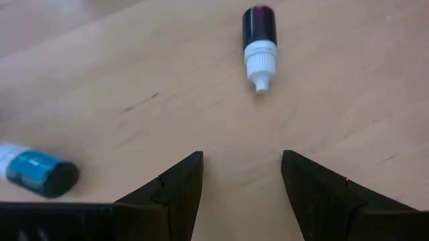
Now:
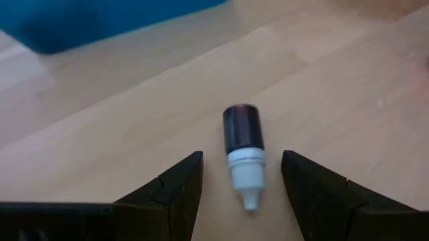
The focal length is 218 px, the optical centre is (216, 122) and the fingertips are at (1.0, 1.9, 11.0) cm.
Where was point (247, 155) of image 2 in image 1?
[261, 46]
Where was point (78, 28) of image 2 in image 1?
out of view
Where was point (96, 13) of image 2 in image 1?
out of view
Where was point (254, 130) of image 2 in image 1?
[269, 28]
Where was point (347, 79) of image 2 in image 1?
out of view
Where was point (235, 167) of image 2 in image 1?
[250, 57]
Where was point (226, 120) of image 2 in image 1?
[245, 20]
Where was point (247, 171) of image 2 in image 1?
[260, 58]
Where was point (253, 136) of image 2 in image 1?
[267, 32]
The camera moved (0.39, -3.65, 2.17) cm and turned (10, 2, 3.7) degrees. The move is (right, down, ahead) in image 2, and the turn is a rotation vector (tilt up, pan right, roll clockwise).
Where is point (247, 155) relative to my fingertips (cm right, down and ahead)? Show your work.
In image 1: (261, 46)
Lens distortion: small
Without the rotation = (261, 46) rotated by (-10, -2, -3.7) degrees = (248, 85)
Disparity in y = 85 - 155 = -70 px
Pixels from centre = 85 - 122 = -37 px
Depth = (focal length * move down - pixels from centre * move ahead) / disparity = (218 * (-3.65) - (-37) * 2.17) / (-70) = (-795.7 - (-80.29)) / (-70) = -715.41 / (-70) = 10.2 cm
Right of the camera = (x - centre x) * depth / focal length = (247 - 216) * 10.2 / 218 = 1.5 cm
Down from the camera = (y - centre y) * depth / focal length = (155 - 122) * 10.2 / 218 = 1.5 cm
From the fingertips = (right, down, depth) - fingertips = (1.5, 1.5, 10.2) - (1.0, 1.9, 11.0) = (0.5, -0.4, -0.8) cm
If I closed now, would that point be between the fingertips? yes
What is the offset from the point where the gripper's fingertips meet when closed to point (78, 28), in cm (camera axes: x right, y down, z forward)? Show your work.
In image 1: out of view, so can't triangulate
Depth by eye: about 15.1 cm
Right of the camera: about -9.7 cm
Down from the camera: about -6.6 cm
From the fingertips = (right, down, depth) - fingertips = (-9.7, -6.6, 15.1) - (1.0, 1.9, 11.0) = (-10.7, -8.5, 4.1) cm
If I closed now, would that point be between the fingertips? no
